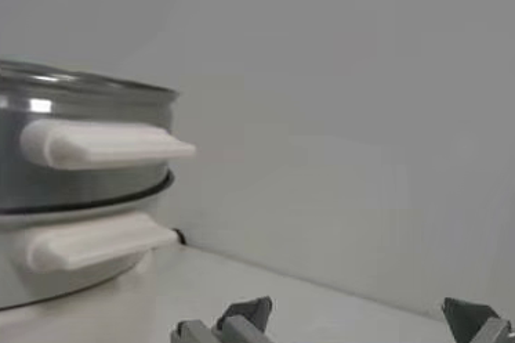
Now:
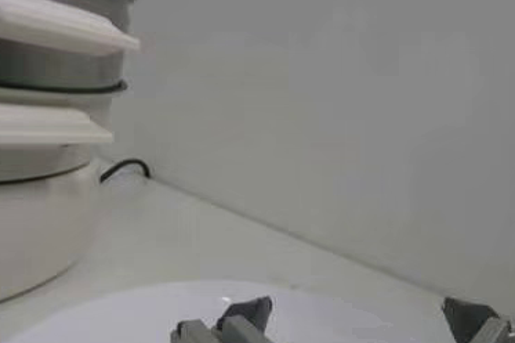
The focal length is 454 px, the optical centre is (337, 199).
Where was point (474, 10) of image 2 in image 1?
[485, 59]
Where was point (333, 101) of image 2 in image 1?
[357, 156]
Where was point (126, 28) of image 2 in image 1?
[171, 125]
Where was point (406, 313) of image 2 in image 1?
out of view
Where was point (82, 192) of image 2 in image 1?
[142, 282]
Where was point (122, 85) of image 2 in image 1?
[169, 176]
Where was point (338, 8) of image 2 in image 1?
[354, 69]
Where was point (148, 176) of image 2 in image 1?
[184, 243]
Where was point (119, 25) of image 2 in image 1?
[167, 126]
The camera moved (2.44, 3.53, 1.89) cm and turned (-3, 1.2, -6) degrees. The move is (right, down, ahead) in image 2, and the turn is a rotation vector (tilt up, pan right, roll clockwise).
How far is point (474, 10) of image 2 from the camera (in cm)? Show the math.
Same point in image 1: (485, 59)
Lens distortion: small
Corrected for the turn = (485, 59) rotated by (3, -1.2, 6) degrees = (492, 50)
Disparity in y = 50 − 10 = 40 px
Pixels from centre = 50 − 199 = -149 px
Depth = (focal length × move down − pixels from centre × move ahead) ÷ disparity = (454 × 3.53 − (-149) × 1.89) ÷ 40 = (1602.62 − (-281.61)) ÷ 40 = 1884.23 ÷ 40 = 47.1 cm
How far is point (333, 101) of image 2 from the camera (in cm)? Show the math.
Same point in image 1: (357, 156)
Lens distortion: small
Corrected for the turn = (357, 156) rotated by (3, -1.2, 6) degrees = (353, 134)
Disparity in y = 134 − 101 = 33 px
Pixels from centre = 134 − 199 = -65 px
Depth = (focal length × move down − pixels from centre × move ahead) ÷ disparity = (454 × 3.53 − (-65) × 1.89) ÷ 33 = (1602.62 − (-122.85)) ÷ 33 = 1725.47 ÷ 33 = 52.3 cm
